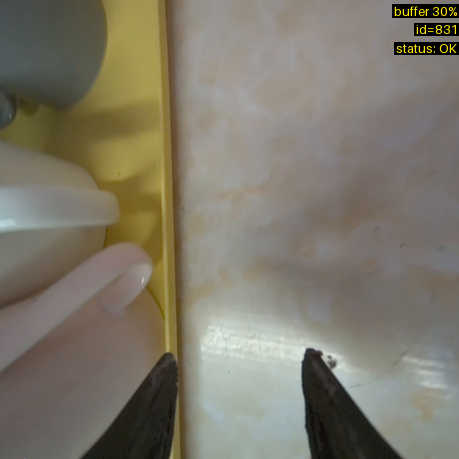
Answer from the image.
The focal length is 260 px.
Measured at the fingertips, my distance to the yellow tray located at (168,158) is 10.5 centimetres.
